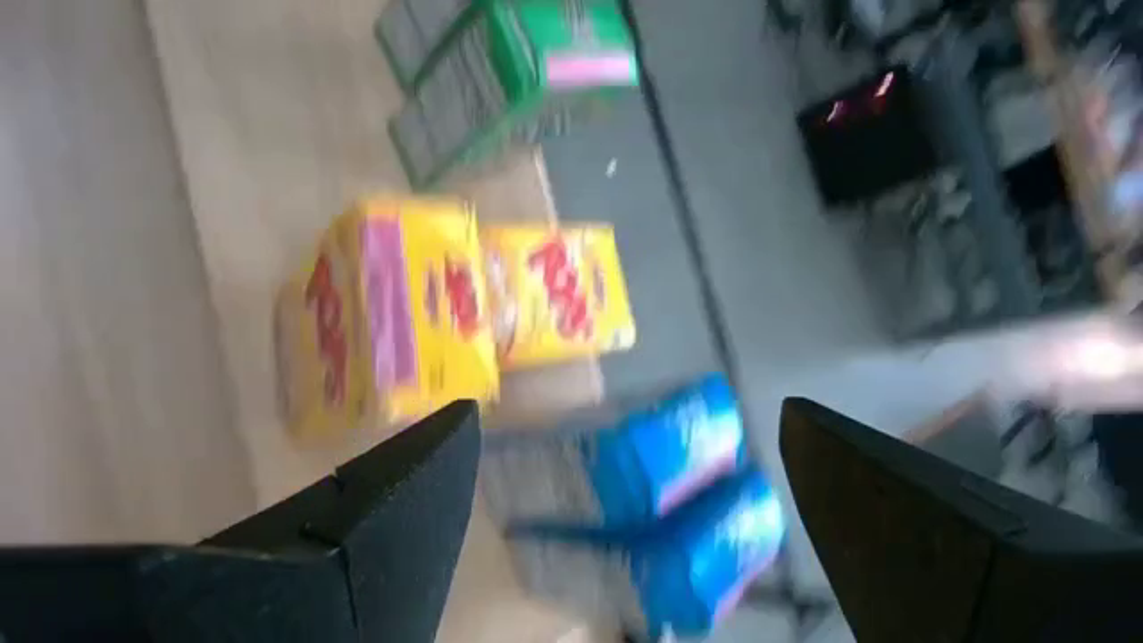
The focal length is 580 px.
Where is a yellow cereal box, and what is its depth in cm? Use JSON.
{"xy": [558, 292], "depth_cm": 31.3}
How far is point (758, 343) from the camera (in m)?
2.096
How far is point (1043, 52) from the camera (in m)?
2.244
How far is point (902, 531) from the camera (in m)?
0.072
